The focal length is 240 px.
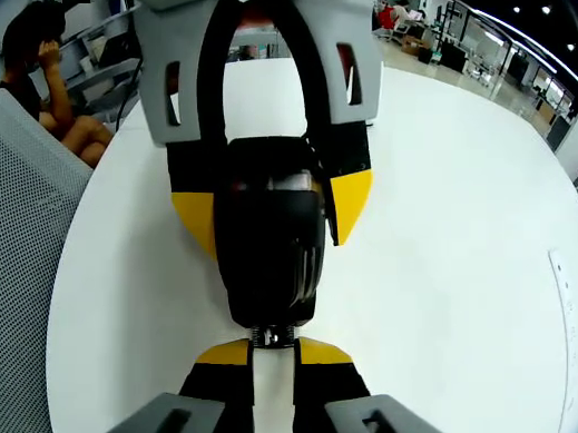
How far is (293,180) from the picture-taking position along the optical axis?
0.085m

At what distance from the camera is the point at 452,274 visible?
0.151 meters

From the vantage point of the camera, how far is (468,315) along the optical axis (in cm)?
13.2

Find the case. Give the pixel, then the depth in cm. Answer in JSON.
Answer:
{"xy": [271, 255], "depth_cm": 8.5}

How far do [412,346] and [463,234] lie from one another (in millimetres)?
116

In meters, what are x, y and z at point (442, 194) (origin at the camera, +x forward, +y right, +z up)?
(0.197, 0.152, 0.024)

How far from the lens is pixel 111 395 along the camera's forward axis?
90 mm

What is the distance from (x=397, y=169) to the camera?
210 mm

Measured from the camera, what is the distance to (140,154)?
8.63 inches

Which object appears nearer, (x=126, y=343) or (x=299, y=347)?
(x=299, y=347)

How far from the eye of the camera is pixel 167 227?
0.168m

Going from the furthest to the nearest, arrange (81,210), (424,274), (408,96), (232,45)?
1. (232,45)
2. (408,96)
3. (81,210)
4. (424,274)

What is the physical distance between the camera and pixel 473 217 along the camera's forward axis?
0.184 meters

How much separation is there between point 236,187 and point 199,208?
2.7 centimetres

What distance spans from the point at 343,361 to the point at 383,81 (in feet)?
1.375

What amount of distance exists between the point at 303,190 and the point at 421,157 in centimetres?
20.7

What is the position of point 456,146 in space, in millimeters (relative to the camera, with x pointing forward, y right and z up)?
(249, 225, 97)

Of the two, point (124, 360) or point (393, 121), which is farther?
point (393, 121)
